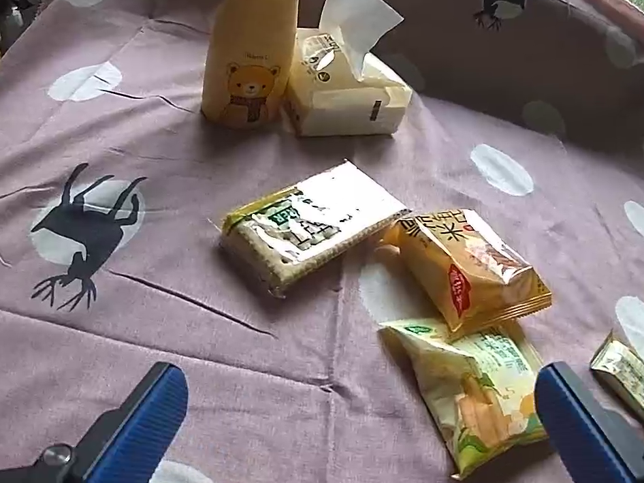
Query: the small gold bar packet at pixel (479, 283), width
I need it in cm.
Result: 8 centimetres
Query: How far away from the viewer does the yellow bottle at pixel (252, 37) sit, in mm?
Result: 260 millimetres
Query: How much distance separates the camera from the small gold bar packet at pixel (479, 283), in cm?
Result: 21 centimetres
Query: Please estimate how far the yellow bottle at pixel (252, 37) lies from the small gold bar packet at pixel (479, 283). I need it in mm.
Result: 222 millimetres
